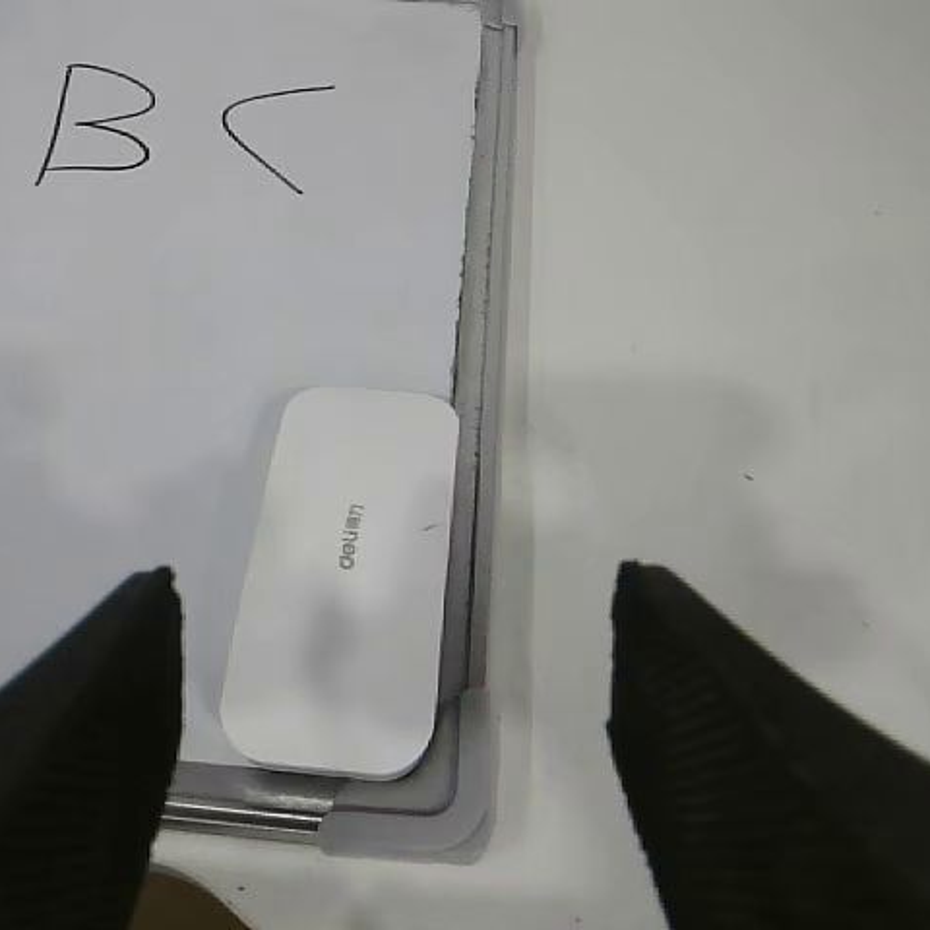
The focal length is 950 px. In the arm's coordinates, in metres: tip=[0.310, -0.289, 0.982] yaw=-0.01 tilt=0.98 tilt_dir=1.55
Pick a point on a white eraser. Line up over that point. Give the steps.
White eraser: pixel (334, 653)
Where the gripper would land: (376, 846)
Offset right in the image ~ -0.012 m
Offset up in the image ~ 0.049 m
Image right, in the arm's axes = (cos(yaw), sin(yaw)) = (cos(-0.01), sin(-0.01)) = (1.000, -0.010)
Image up, in the arm's axes = (-sin(yaw), cos(yaw)) = (0.010, 1.000)
Move = offset right * image right + offset up * image up = -0.012 * (1.000, -0.010) + 0.049 * (0.010, 1.000) = (-0.012, 0.049) m
Goal = tip + move = (0.310, -0.289) + (-0.012, 0.049) = (0.298, -0.240) m
Distance to move = sqrt((-0.012)**2 + 0.049**2) = 0.050 m
Already lined up (within 0.02 m)? 0.050 >= 0.02, so no
